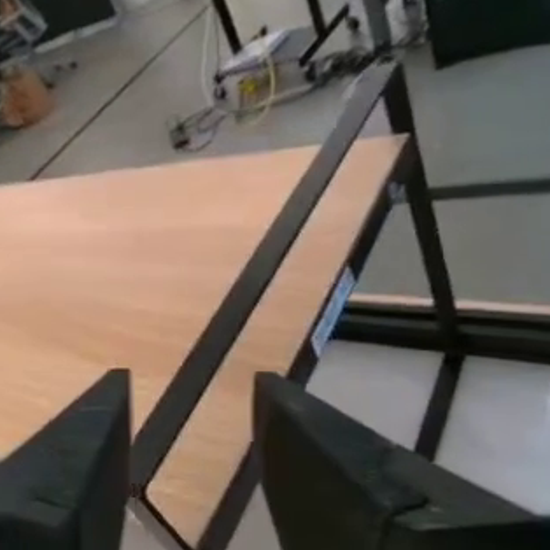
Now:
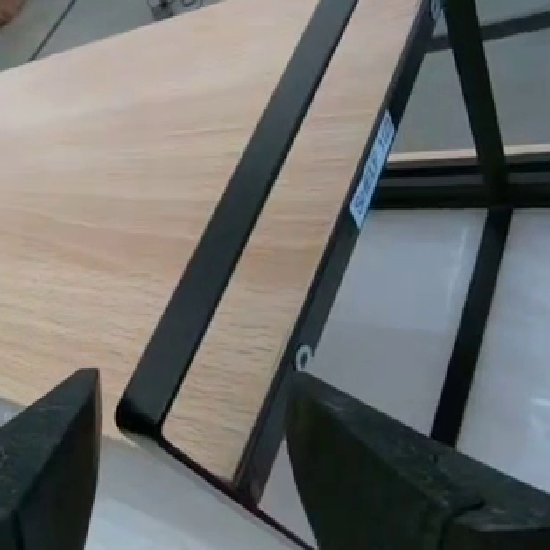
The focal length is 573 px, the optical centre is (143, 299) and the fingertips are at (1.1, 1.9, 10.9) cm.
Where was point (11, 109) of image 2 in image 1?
[41, 215]
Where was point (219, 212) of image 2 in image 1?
[209, 330]
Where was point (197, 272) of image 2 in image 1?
[189, 369]
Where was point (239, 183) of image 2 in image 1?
[226, 309]
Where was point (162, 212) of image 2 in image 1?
[162, 323]
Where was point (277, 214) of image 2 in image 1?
[254, 337]
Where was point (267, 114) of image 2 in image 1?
[253, 259]
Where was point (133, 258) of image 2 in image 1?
[133, 358]
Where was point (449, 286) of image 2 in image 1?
[407, 415]
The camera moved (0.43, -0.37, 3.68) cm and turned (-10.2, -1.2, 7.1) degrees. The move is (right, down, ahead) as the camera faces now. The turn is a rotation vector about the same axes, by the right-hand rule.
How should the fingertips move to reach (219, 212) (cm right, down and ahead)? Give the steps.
Match in image 1: (209, 330)
Lens distortion: small
Without the rotation = (209, 330) rotated by (10.2, 1.2, -7.1) degrees = (219, 219)
Shift in y = 219 - 212 = 7 px, too small to triangulate
Estimated depth ~ 13.8 cm
Right of the camera = (x - centre x) * depth / focal length = (219 - 143) * 13.8 / 573 = 1.8 cm
Down from the camera = (y - centre y) * depth / focal length = (212 - 299) * 13.8 / 573 = -2.1 cm
Offset = (right, down, depth) - fingertips = (1.8, -2.1, 13.8) - (1.1, 1.9, 10.9) = (0.7, -4.0, 2.9) cm
Between the fingers? no
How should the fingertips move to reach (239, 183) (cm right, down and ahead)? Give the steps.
Match in image 1: (226, 309)
Lens distortion: small
Without the rotation = (226, 309) rotated by (10.2, 1.2, -7.1) degrees = (234, 195)
Shift in y = 195 - 183 = 12 px
Pixels from centre = 195 - 299 = -104 px
Depth = (focal length * move down - pixels from centre * move ahead) / shift = (573 * (-0.37) - (-104) * 3.68) / 12 = (-212.01 - (-382.72)) / 12 = 170.71 / 12 = 14.2 cm
Right of the camera = (x - centre x) * depth / focal length = (239 - 143) * 14.2 / 573 = 2.4 cm
Down from the camera = (y - centre y) * depth / focal length = (183 - 299) * 14.2 / 573 = -2.9 cm
Offset = (right, down, depth) - fingertips = (2.4, -2.9, 14.2) - (1.1, 1.9, 10.9) = (1.3, -4.8, 3.3) cm
Between the fingers? no
